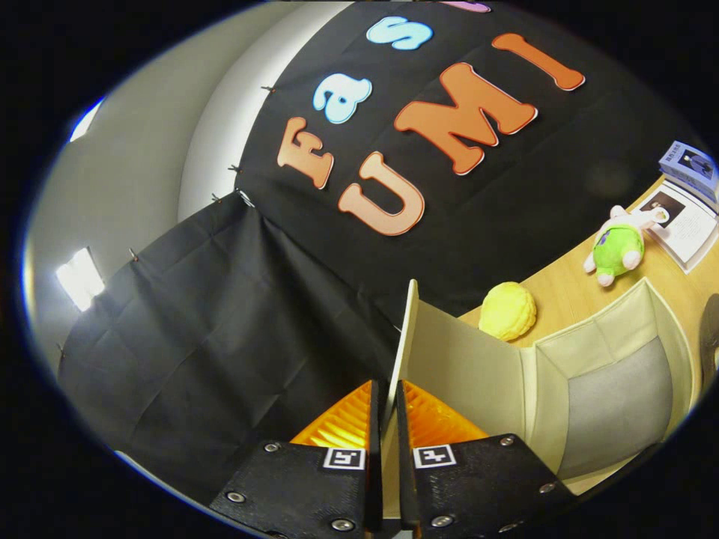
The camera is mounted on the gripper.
1. Is the spot at pixel <302, 363> out past 140 cm from the camera?
(A) Yes (B) No
(B) No
2. Compute the depth of the spot at pixel <231, 214> in camera coordinates.
(A) 354.2 cm (B) 62.3 cm (C) 198.4 cm (D) 111.2 cm
(D) 111.2 cm
3. Relative to the camera, is the spot at pixel <320, 175> nearer than the spot at pixel <283, 273>?
(A) No (B) Yes
(B) Yes
4. The spot at pixel <229, 269> closer than 73 cm to the lens?
(A) No (B) Yes
(A) No
5. the spot at pixel <539, 160> or the spot at pixel <460, 287> nearer to camera
(A) the spot at pixel <460, 287> (B) the spot at pixel <539, 160>
(B) the spot at pixel <539, 160>
6. How far is the spot at pixel <302, 363> located from the spot at pixel <283, 273>?
(A) 14.0 cm (B) 45.0 cm (C) 25.1 cm
(B) 45.0 cm
7. The spot at pixel <539, 160> from the spot at pixel <320, 175>, distance?
(A) 21.3 cm (B) 77.2 cm (C) 40.5 cm
(B) 77.2 cm
8. How much distance lies between the spot at pixel <460, 287> and the spot at pixel <231, 214>, point to point?
(A) 354.3 cm (B) 166.7 cm (C) 114.3 cm (D) 243.0 cm
(C) 114.3 cm
